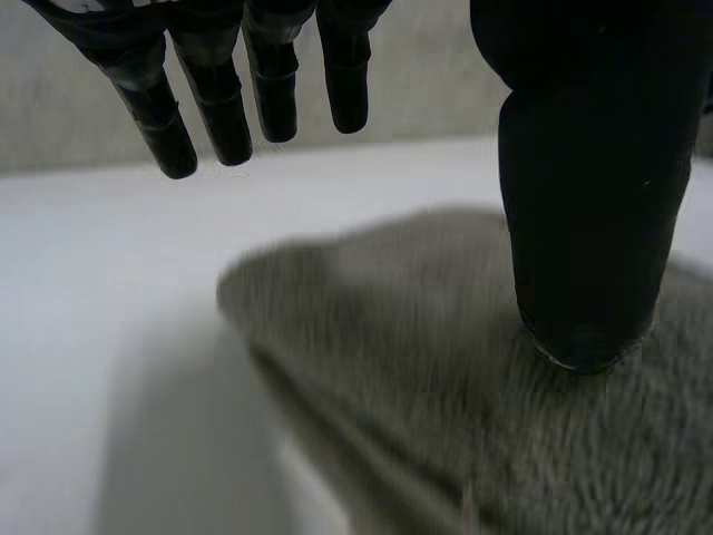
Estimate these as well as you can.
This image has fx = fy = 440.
The distance from the camera to pixel (50, 174) is fifty-five centimetres.
Between pixel (492, 88) and pixel (101, 90), the greater distance from the camera belongs to pixel (492, 88).
The 3D distance between pixel (57, 190) and pixel (252, 133) comes to twenty-six centimetres.
Of pixel (57, 190) and pixel (205, 172), the more remote from the camera is pixel (205, 172).
